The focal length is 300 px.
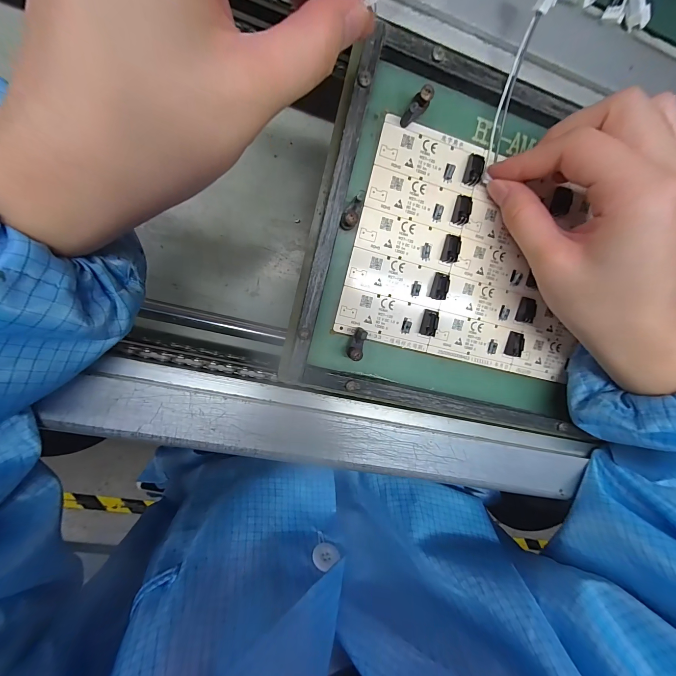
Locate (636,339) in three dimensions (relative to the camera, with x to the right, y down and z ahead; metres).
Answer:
(0.155, 0.001, 0.156)

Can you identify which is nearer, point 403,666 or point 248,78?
point 248,78

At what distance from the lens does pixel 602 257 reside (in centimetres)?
14.2

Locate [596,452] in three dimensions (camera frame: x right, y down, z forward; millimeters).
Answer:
(197, 87, 228)

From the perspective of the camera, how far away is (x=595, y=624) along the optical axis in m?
0.173

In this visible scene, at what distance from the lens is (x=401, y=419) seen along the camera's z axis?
20.2 cm

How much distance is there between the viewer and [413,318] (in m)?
0.197

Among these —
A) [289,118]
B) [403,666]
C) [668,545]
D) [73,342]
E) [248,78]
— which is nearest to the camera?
[248,78]

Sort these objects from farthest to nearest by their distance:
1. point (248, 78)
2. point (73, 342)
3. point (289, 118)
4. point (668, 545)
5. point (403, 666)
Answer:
1. point (289, 118)
2. point (668, 545)
3. point (403, 666)
4. point (73, 342)
5. point (248, 78)

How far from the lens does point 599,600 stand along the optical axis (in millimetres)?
181

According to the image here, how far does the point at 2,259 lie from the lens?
0.084 metres

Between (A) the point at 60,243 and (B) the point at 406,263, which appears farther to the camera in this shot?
(B) the point at 406,263

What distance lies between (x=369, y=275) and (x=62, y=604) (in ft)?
0.862

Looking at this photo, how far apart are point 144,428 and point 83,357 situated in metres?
0.055

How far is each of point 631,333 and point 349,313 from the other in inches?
5.89

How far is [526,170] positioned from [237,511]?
28.6 cm

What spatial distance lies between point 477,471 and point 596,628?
3.78 inches

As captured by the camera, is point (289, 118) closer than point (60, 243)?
No

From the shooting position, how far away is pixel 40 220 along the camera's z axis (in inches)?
3.67

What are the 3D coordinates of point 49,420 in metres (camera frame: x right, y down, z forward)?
(-0.156, 0.044, 0.162)

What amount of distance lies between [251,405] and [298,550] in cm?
12.1

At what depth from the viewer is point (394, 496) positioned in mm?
255

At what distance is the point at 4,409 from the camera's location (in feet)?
0.392
